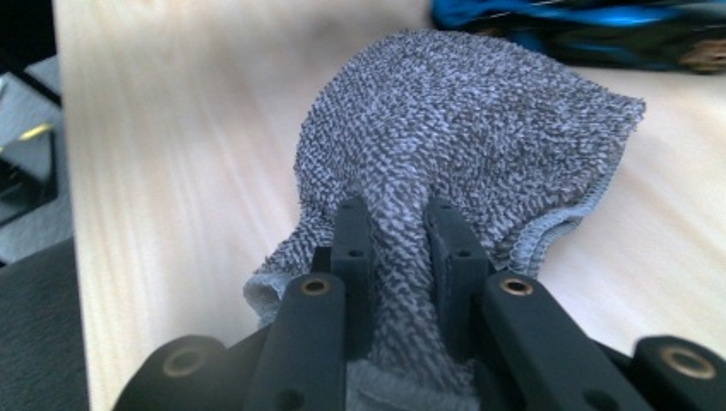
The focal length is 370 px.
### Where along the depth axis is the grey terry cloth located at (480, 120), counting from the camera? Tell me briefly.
The grey terry cloth located at (480, 120) lies at roughly 11.6 cm from the camera.

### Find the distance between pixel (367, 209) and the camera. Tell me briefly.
The distance between the lens and pixel (367, 209) is 9.3 cm.

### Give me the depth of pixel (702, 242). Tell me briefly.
In camera coordinates, pixel (702, 242) has a depth of 12.9 cm.

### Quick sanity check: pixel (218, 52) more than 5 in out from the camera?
Yes.

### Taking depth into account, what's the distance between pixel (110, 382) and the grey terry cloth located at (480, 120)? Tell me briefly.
The estimated distance from the grey terry cloth located at (480, 120) to pixel (110, 382) is 17.0 cm.

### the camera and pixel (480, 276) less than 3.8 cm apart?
No.

